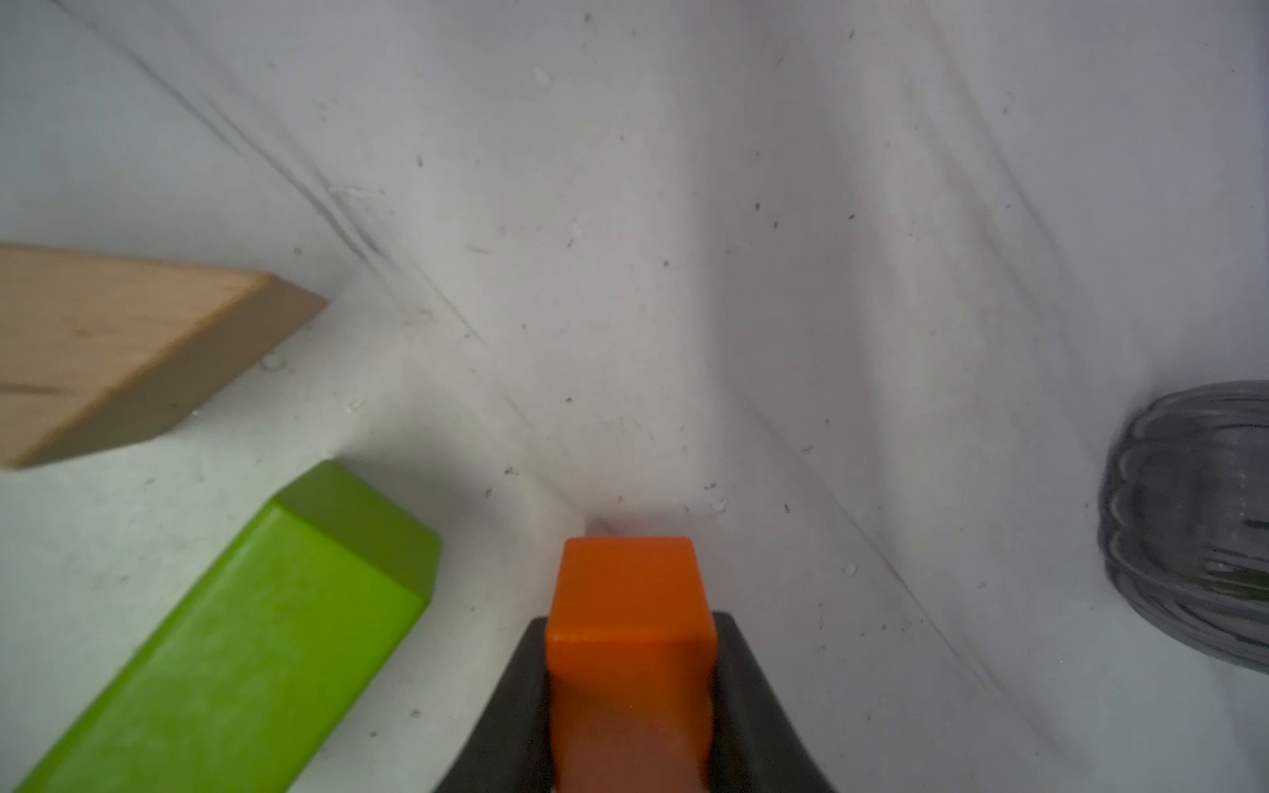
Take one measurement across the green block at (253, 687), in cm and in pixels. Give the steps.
Physical size ≈ 3.0 cm
Edges: (170, 614), (320, 746)
Apparent size = √((320 − 170)² + (746 − 614)²) = 200 px
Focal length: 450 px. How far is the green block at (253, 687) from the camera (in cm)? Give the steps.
Depth = focal length × physical size ÷ apparent size = 450 × 3.0 ÷ 200 = 6.8 cm
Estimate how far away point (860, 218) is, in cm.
13.8
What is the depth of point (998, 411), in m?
0.162
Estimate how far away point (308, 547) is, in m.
0.070
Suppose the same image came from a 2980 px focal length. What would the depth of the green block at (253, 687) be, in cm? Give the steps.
Depth = focal length × physical size ÷ apparent size = 2980 × 3.0 ÷ 200 = 44.7 cm
